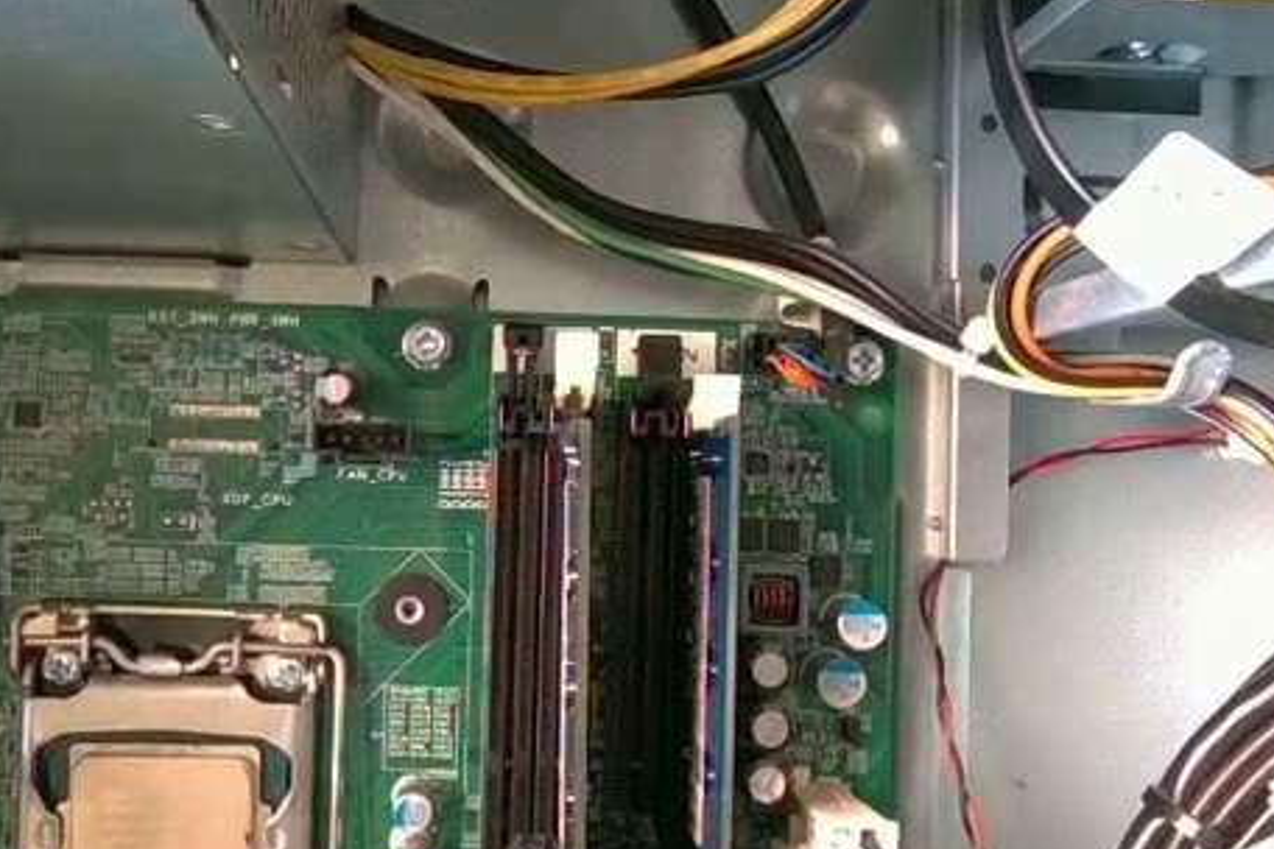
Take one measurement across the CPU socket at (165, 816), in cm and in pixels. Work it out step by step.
Actual span ≈ 4.6 cm
Edge pixels: (20, 816), (314, 816)
Span in pixels = 314 - 20 = 294 px
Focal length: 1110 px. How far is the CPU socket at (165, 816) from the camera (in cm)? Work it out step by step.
Depth = focal length * actual span / span in pixels = 1110 * 4.6 / 294 = 17.4 cm
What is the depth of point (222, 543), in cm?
18.2
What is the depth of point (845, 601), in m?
0.179
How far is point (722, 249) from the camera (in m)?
0.182
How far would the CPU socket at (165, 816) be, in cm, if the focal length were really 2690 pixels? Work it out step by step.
Depth = focal length * actual span / span in pixels = 2690 * 4.6 / 294 = 42.1 cm
